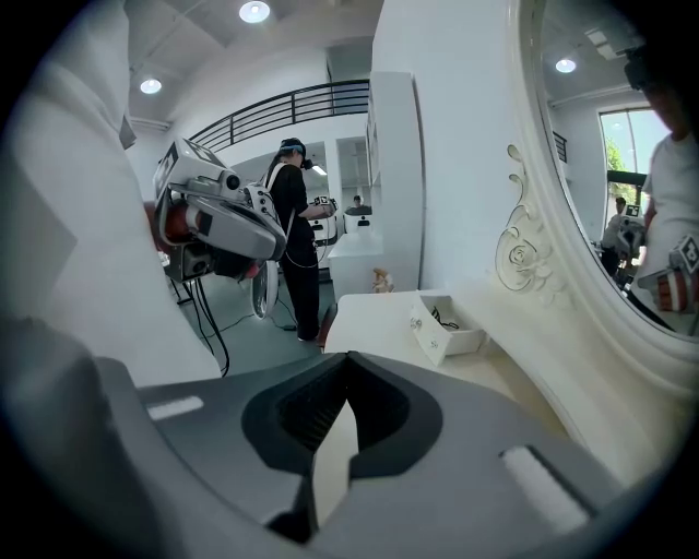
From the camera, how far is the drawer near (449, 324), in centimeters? 36.5 cm.
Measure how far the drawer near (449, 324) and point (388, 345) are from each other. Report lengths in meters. 0.165 m.
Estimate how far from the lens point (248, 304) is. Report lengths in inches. 81.6 in.
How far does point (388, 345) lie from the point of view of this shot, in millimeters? 350 mm.
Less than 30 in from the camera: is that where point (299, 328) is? Nope.
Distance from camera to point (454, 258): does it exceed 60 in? Nope.
